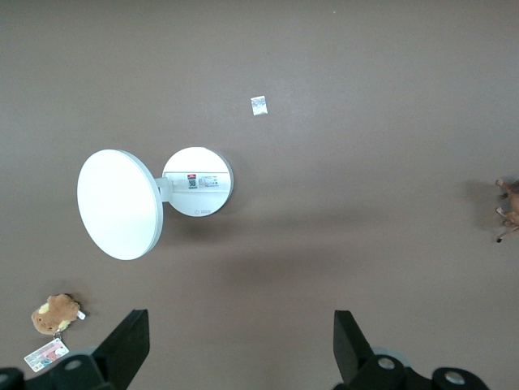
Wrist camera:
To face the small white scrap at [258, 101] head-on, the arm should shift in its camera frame up.
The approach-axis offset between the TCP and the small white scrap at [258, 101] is 39 cm.
